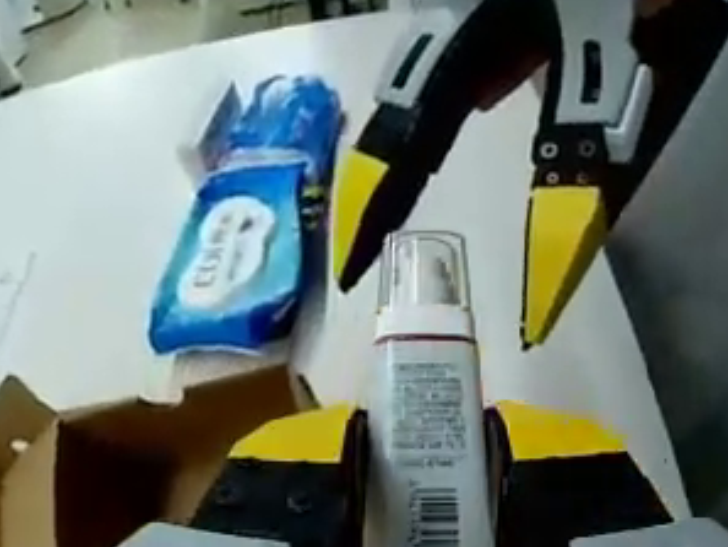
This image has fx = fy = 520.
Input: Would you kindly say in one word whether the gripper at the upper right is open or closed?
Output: Open
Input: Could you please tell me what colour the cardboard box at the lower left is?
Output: The cardboard box is brown.
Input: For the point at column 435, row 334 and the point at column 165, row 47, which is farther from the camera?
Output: The point at column 165, row 47
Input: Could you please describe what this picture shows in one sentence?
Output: A gripper holds a white bottle with a clear cap over a white table, with a second gripper, blue packaging and an open cardboard box nearby.
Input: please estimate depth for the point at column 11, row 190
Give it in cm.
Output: 59.6 cm
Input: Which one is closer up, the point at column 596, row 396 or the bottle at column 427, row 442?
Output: The bottle at column 427, row 442
